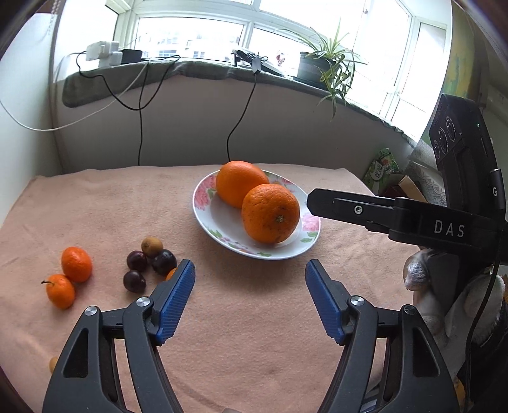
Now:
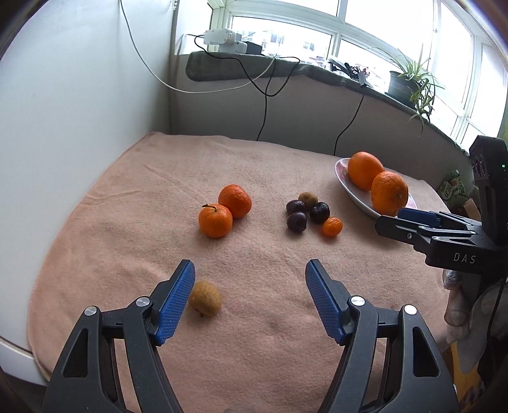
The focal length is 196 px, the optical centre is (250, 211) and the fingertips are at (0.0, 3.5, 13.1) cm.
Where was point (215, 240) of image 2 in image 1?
[65, 311]
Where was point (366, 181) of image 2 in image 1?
[238, 201]
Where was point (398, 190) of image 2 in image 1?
[277, 211]
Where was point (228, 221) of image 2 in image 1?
[67, 291]
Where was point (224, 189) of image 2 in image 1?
[63, 254]
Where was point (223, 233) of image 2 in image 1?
[68, 304]
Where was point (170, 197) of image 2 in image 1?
[36, 262]
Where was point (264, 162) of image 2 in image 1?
[120, 197]
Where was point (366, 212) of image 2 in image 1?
[228, 249]
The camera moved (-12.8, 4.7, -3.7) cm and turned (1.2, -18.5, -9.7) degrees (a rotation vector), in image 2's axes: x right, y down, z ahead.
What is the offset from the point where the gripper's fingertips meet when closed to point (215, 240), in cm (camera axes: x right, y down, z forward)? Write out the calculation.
Match in image 1: (65, 311)
Lens distortion: too large to triangulate
Estimated depth ~ 20.7 cm
Right of the camera = (x - centre x) * depth / focal length = (215 - 250) * 20.7 / 196 = -3.7 cm
Down from the camera = (y - centre y) * depth / focal length = (240 - 211) * 20.7 / 196 = 3.1 cm
From the fingertips = (right, down, depth) - fingertips = (-3.7, 3.1, 20.7) - (0.0, 3.5, 13.1) = (-3.7, -0.4, 7.6) cm
If I closed now, would that point be between the fingertips? no
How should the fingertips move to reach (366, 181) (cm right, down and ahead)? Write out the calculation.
Match in image 1: (238, 201)
Lens distortion: too large to triangulate
Estimated depth ~ 28.7 cm
Right of the camera ~ 19.6 cm
Down from the camera ~ -5.1 cm
From the fingertips = (right, down, depth) - fingertips = (19.6, -5.1, 28.7) - (0.0, 3.5, 13.1) = (19.6, -8.6, 15.6) cm
If I closed now, would that point be between the fingertips? no
